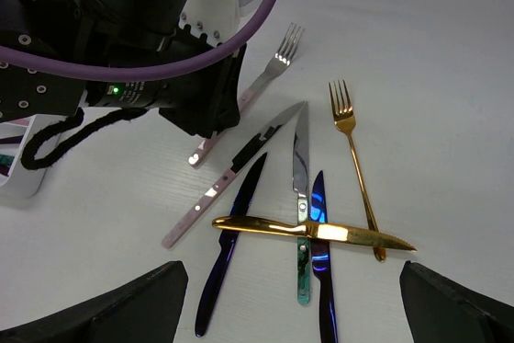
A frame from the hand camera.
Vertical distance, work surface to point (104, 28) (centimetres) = 21.8
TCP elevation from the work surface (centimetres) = 23.1
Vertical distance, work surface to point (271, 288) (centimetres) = 0.0
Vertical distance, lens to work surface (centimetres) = 37.9
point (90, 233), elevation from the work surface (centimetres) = 0.0
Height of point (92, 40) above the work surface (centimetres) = 21.3
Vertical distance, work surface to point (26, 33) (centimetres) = 24.4
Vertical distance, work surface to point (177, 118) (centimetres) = 8.4
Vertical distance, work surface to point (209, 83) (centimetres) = 11.6
